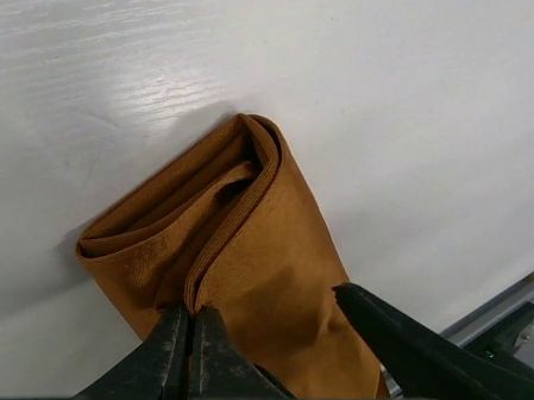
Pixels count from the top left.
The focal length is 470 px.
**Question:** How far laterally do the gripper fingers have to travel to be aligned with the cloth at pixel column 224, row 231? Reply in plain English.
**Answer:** Around 1.0 cm to the right.

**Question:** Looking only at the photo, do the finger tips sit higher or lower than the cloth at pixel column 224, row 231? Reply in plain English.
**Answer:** The finger tips are lower in the photo.

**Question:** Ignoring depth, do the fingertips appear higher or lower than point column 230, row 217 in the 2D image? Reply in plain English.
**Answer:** The fingertips are lower in the 2D image.

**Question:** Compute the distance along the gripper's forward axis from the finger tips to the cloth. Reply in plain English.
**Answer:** Around 2.1 cm forward.

